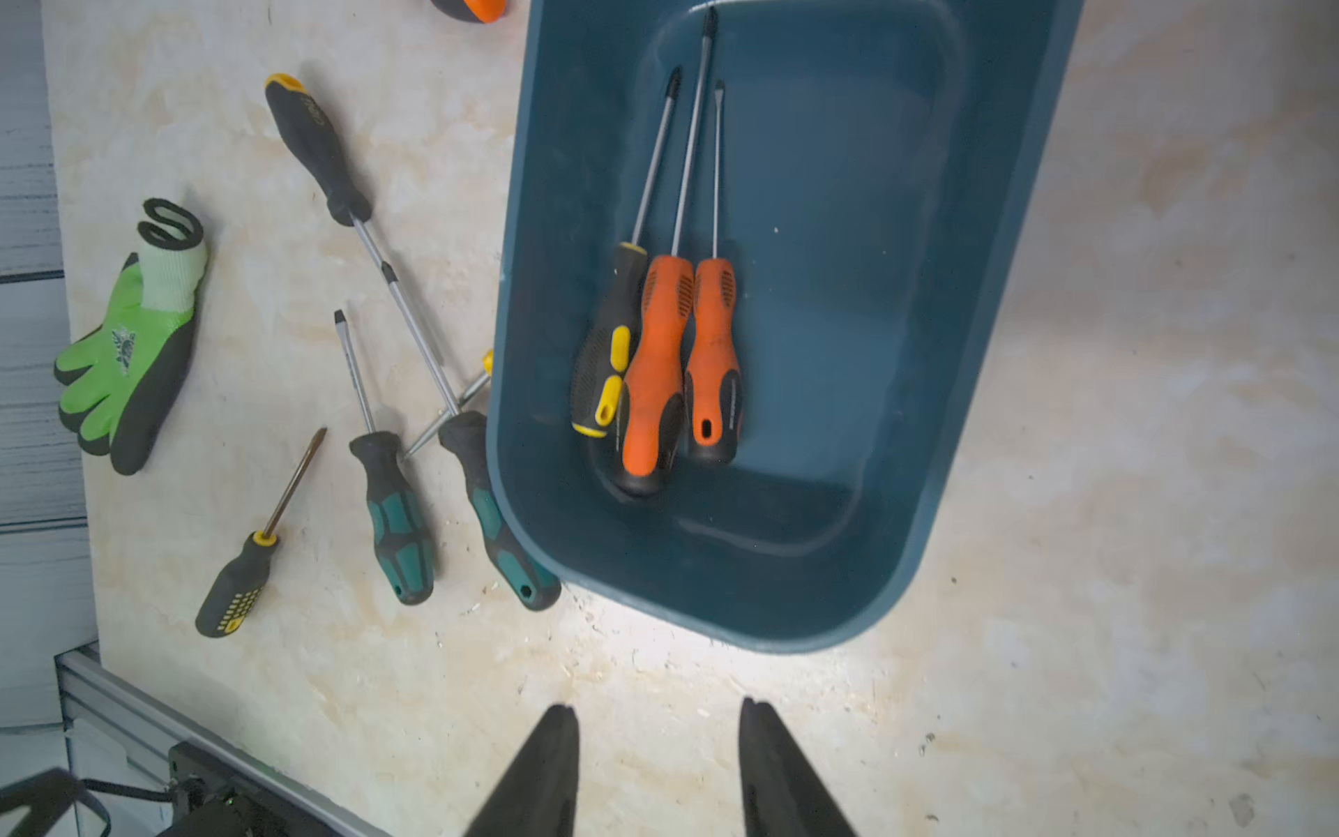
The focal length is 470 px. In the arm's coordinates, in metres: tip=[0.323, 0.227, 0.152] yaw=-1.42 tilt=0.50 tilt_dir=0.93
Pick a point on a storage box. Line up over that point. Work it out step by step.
Storage box: at (834, 326)
Where the gripper would land: (767, 529)
Gap right in the image: about 0.025 m
Gap up in the image: about 0.086 m
Image right, in the arm's axes = (cos(yaw), sin(yaw)) = (cos(-1.42), sin(-1.42)) = (0.150, -0.989)
Image up, in the arm's axes = (-sin(yaw), cos(yaw)) = (0.989, 0.150)
Move = gap right * image right + gap up * image up = 0.025 * (0.150, -0.989) + 0.086 * (0.989, 0.150) = (0.089, -0.012) m
Goal = tip + move = (0.323, 0.227) + (0.089, -0.012) = (0.412, 0.215) m
Length of the move = sqrt(0.089^2 + (-0.012)^2) = 0.090 m
Lined up to begin with (within 0.02 m)? 0.090 >= 0.02, so no
